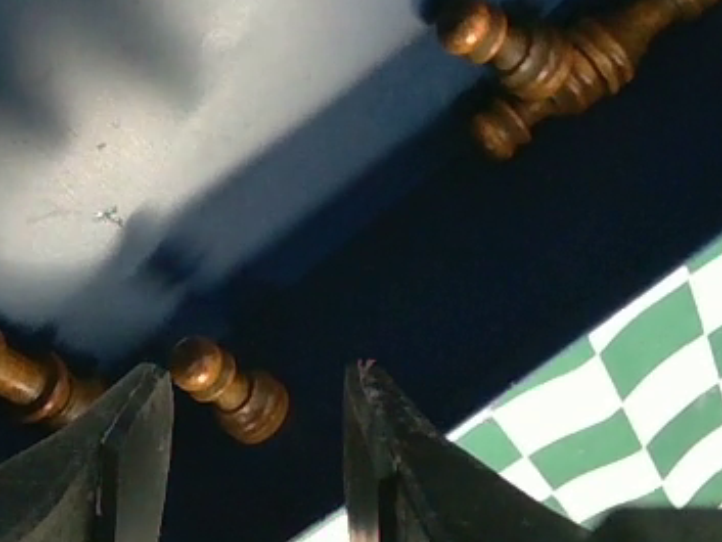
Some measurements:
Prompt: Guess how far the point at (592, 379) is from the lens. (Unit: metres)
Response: around 0.292 m

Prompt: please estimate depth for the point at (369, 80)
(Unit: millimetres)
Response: around 179 mm

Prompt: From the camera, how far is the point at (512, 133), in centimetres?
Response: around 18.8 cm

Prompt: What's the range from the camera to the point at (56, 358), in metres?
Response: around 0.181 m

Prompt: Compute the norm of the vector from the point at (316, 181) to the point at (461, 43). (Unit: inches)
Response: around 1.7 in

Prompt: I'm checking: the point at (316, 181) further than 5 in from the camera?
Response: yes

